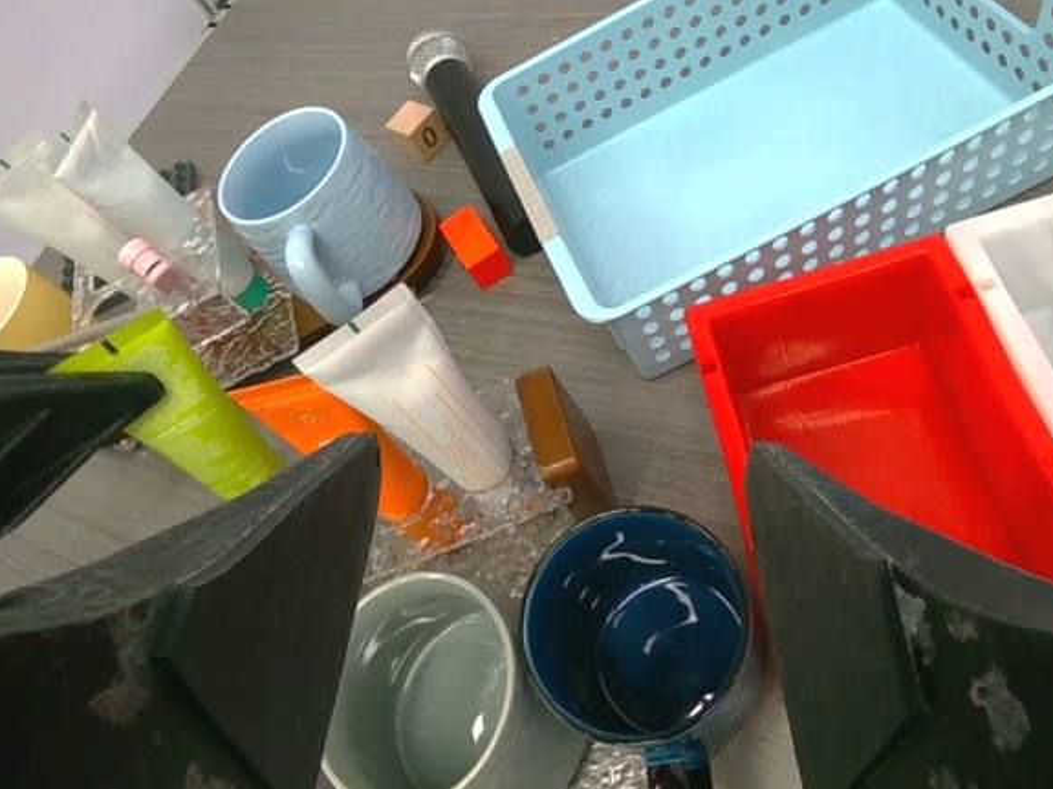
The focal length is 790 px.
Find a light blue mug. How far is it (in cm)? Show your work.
Position in the image: (323, 209)
Edge pixels: (267, 261), (373, 155)
Apparent size = sqrt((373 - 267)^2 + (261 - 155)^2) = 150 px
Real size ≈ 9.0 cm
Depth = focal length * real size / apparent size = 790 * 9.0 / 150 = 47.4 cm
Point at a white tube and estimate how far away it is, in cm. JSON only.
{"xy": [381, 363], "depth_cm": 30.1}
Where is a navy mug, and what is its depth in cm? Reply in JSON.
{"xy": [640, 634], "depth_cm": 35.6}
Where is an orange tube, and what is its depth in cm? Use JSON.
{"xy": [301, 410], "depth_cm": 32.8}
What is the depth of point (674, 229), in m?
0.495
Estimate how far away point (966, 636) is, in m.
0.066
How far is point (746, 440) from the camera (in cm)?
33.6
